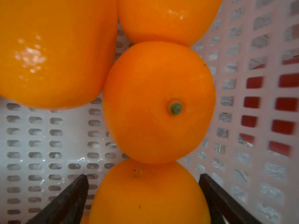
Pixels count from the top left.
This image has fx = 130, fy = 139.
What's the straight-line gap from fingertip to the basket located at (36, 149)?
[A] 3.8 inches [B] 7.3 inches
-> [A]
